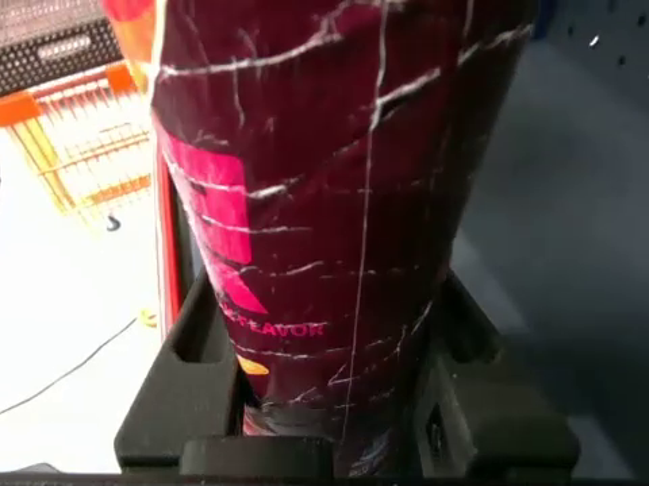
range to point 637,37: 28.0 cm
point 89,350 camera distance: 111.4 cm
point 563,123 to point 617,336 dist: 16.5 cm
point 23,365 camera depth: 110.5 cm
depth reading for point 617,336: 20.4 cm
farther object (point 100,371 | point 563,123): point 100,371
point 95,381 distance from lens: 105.2 cm
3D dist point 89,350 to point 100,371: 8.0 cm
